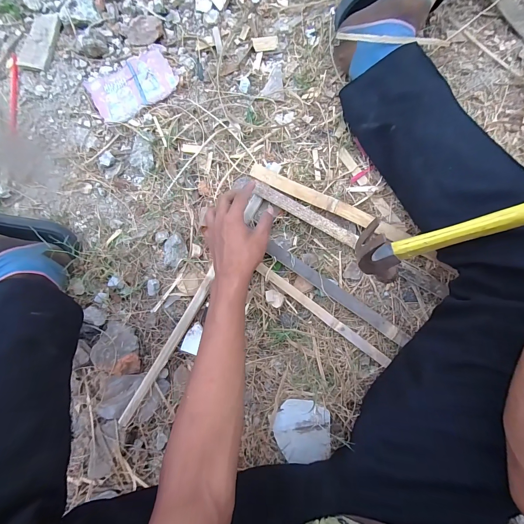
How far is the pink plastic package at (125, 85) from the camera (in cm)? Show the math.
Opposite edges: (95, 108), (171, 67)
Actual size ≈ 16.1 cm
Size in the image = √((171 - 95)² + (108 - 67)²) = 86 px
Focal length ≈ 280 px
Distance from the camera = focal length × actual size / size in the image = 280 × 16.1 / 86 = 52.4 cm
